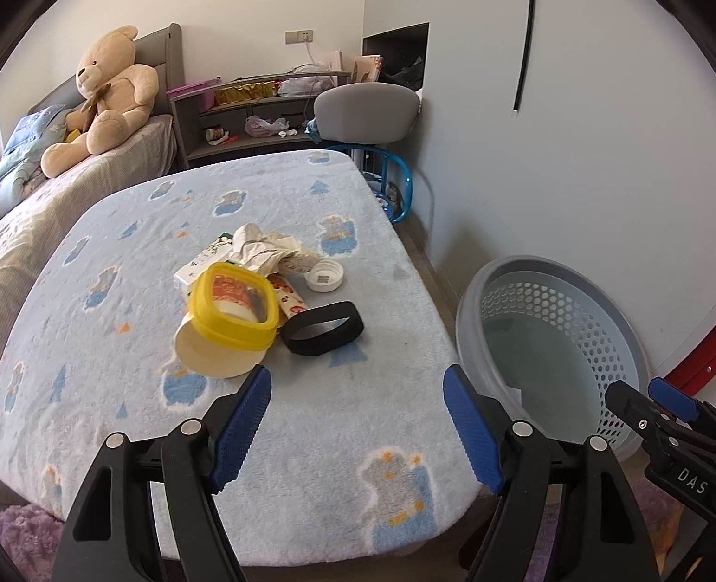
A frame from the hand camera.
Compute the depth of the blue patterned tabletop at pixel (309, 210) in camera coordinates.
I'd estimate 40.0 centimeters.
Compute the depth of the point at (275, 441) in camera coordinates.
I'd estimate 18.0 centimeters.
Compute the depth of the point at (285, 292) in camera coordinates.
I'd estimate 25.0 centimeters.
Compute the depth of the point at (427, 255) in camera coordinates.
I'd estimate 102.5 centimeters.
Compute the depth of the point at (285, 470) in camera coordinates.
I'd estimate 16.6 centimeters.
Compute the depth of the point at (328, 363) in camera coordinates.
I'd estimate 23.0 centimeters.
